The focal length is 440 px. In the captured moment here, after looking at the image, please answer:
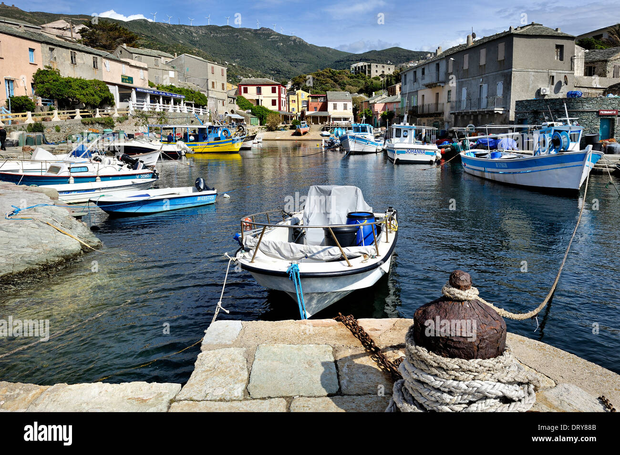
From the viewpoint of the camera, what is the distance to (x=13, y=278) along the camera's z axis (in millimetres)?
11398

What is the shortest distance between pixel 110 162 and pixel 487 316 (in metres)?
25.0

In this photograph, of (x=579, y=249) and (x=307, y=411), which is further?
(x=579, y=249)

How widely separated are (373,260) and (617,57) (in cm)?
5351

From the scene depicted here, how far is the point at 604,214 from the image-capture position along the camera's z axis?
19484mm

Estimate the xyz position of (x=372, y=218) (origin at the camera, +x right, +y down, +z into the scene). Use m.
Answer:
(1.53, -0.22, 10.81)

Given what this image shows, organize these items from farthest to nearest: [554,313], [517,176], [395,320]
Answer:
1. [517,176]
2. [554,313]
3. [395,320]

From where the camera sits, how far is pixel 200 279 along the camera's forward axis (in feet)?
39.0

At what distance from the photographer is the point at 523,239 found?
15.8m

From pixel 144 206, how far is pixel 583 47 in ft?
241

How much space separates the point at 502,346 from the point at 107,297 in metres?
9.49

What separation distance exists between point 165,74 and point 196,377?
248ft

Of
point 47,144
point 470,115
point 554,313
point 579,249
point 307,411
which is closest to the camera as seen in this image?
point 307,411

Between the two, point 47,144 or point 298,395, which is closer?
point 298,395

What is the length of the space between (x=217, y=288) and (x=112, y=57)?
178 ft

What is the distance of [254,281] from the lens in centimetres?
1200

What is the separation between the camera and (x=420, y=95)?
2512 inches

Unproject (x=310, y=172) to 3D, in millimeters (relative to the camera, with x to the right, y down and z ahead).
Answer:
(20, -4580, 36688)

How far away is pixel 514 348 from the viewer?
554 cm

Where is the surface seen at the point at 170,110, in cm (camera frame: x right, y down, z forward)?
(-1839, -1541, 5772)

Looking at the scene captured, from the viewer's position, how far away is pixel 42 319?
9.23 m

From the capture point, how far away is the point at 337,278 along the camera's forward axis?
356 inches

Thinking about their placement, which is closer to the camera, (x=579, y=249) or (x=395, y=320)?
(x=395, y=320)
